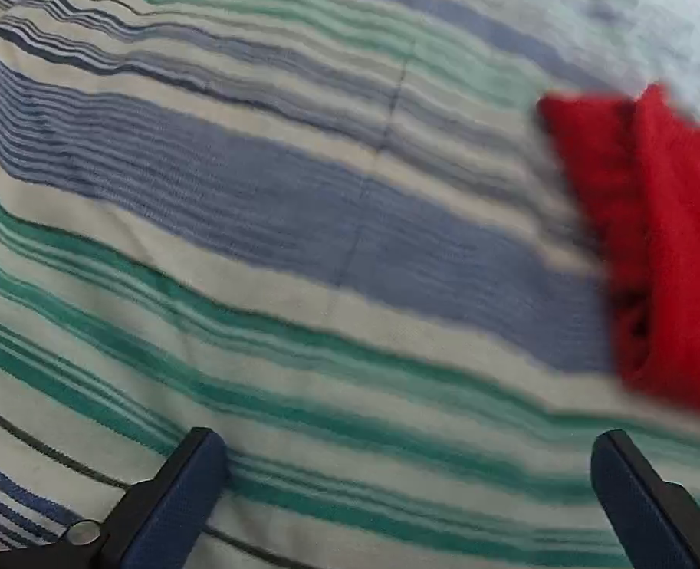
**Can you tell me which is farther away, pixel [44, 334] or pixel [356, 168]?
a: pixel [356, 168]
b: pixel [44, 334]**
a

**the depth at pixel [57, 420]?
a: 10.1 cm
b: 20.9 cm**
a

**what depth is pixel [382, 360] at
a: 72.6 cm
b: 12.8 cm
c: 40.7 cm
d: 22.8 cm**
b

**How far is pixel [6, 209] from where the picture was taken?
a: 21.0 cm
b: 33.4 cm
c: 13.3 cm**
c

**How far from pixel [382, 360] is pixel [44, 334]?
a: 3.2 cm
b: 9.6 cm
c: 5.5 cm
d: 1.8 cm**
b

